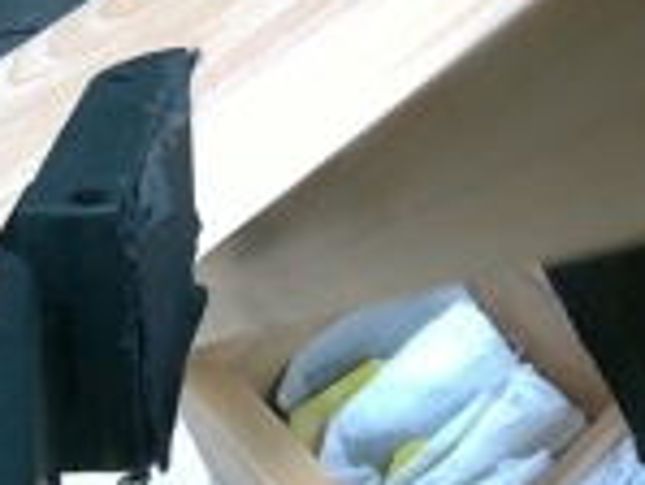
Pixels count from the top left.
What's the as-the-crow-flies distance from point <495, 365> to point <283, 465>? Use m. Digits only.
0.067

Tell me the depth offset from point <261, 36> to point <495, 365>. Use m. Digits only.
-0.133

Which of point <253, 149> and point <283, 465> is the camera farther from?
point <253, 149>

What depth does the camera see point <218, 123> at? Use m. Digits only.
0.352

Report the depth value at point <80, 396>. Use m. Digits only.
0.086

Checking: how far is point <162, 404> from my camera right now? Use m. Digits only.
0.094

